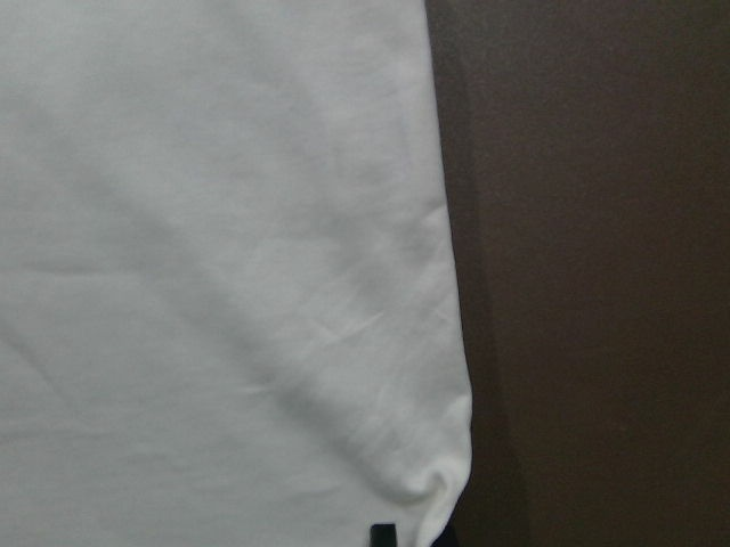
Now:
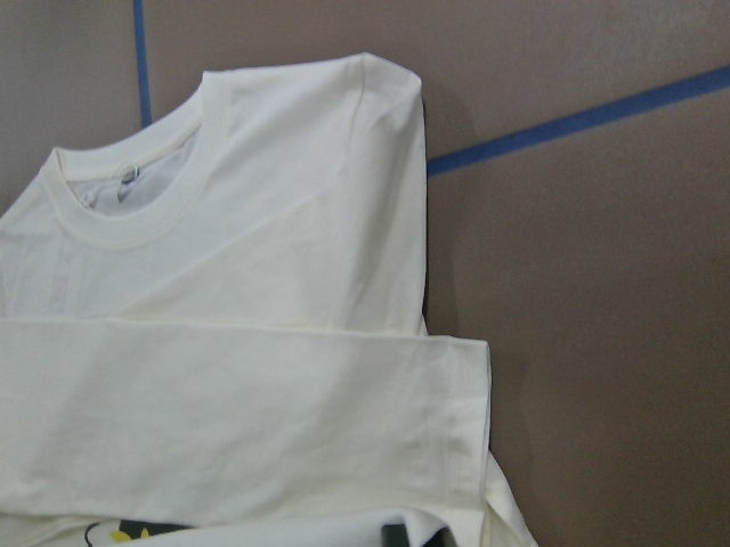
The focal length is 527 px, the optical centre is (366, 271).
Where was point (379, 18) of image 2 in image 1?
out of view
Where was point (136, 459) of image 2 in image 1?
out of view
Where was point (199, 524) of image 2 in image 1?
out of view
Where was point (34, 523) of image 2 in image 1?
out of view
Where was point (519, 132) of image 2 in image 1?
out of view
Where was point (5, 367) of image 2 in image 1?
out of view
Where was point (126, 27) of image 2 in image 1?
out of view
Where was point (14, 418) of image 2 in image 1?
out of view
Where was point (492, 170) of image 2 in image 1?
out of view
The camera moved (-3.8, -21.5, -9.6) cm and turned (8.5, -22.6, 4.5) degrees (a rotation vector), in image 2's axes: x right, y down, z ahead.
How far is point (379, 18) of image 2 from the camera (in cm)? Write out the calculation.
Match in image 1: out of view, so can't triangulate
Estimated depth: about 34.6 cm
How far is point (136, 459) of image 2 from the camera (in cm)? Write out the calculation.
Match in image 1: out of view, so can't triangulate
Estimated depth: about 34.8 cm
